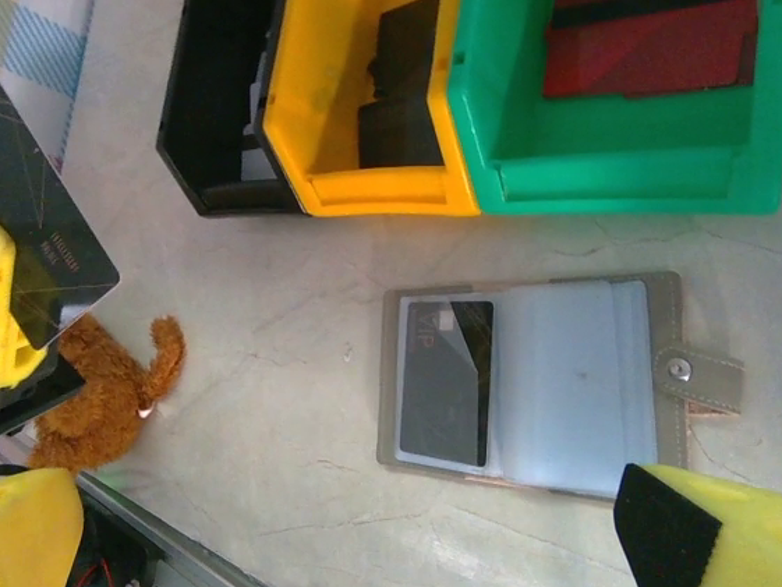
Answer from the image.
To group a napkin with the black credit card at pixel <18, 218>, which side of the photo, right or left, should it be placed on?
A) right
B) left

B

If a printed copy of the photo were rotated by 180 degrees twice, where would the black credit card at pixel <18, 218> be, left or right?
A) left
B) right

A

Sliding a ruler held flat across the picture from its top edge downward, which of the black credit card at pixel <18, 218> or the dark card at pixel <446, 382> does the ruler reach first?
A) the dark card
B) the black credit card

B

With y growing downward, would a filter keeping objects whose y is greater than the y of the black credit card at pixel <18, 218> keep the dark card at pixel <446, 382>?
A) yes
B) no

A

